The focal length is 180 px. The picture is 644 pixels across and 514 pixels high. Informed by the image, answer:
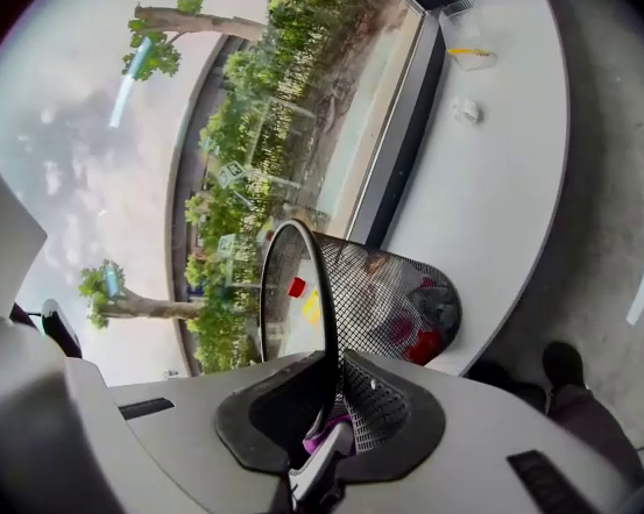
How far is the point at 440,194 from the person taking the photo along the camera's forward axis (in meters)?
0.288

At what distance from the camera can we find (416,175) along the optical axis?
33.3cm

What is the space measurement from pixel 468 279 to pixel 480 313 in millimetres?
57

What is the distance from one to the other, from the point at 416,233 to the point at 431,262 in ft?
0.225

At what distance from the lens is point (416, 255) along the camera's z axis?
1.074 feet

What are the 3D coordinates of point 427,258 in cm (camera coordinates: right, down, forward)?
(20.2, 0.2, 30.5)

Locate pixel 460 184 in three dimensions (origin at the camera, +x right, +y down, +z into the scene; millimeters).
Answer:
(246, -134, 254)

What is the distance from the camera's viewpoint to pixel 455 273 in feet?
0.827

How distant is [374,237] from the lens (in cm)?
39.0

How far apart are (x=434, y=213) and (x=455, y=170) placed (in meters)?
0.092

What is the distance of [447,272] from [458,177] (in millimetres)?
177

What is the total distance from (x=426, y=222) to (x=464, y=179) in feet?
0.351

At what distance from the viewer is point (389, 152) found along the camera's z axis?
34.0 cm

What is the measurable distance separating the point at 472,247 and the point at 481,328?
130 millimetres

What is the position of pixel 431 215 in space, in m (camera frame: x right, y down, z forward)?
(0.211, -0.082, 0.304)

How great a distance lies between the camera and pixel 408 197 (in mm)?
350

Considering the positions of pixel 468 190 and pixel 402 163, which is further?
pixel 402 163

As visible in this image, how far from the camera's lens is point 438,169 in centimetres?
29.1

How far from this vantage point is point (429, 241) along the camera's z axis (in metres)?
0.305
